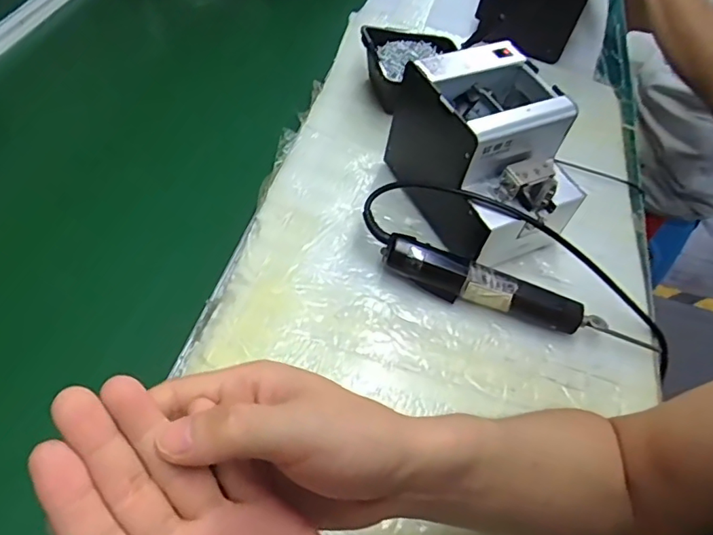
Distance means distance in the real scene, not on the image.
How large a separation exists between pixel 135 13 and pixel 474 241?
142.7 centimetres

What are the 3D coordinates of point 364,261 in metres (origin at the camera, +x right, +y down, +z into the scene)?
(0.008, -0.006, 0.554)

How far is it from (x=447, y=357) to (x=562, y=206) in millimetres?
192

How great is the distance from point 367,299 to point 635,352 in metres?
0.27

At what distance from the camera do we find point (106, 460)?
207 millimetres

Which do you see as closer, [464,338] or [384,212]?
[464,338]

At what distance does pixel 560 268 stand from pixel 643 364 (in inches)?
4.89

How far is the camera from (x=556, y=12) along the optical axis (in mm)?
765

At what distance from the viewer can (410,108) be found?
0.56 meters

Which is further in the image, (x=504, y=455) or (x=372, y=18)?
(x=372, y=18)

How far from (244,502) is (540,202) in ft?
1.35

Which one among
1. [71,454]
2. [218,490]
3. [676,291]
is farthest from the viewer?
[676,291]

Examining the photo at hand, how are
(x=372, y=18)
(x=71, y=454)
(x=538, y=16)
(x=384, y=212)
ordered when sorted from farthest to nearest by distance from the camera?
(x=372, y=18)
(x=538, y=16)
(x=384, y=212)
(x=71, y=454)

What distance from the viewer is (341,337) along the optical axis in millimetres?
500

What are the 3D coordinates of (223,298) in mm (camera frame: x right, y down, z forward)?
(-126, 29, 509)

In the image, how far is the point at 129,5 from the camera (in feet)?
4.92

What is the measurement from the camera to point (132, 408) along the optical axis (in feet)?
0.71

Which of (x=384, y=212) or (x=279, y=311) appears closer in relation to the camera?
(x=279, y=311)

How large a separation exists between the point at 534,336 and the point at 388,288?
15.1 centimetres

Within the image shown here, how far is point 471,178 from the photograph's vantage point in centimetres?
51.9

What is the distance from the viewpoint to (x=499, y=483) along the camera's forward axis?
0.969 ft

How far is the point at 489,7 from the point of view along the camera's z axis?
778mm

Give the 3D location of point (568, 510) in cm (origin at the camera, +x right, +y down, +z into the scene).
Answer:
(13.5, 15.5, 34.3)
